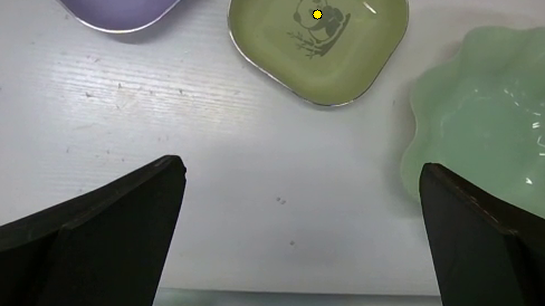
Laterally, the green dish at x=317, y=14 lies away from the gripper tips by 0.4 cm to the right.
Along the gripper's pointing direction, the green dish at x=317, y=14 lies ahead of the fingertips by 25.6 cm.
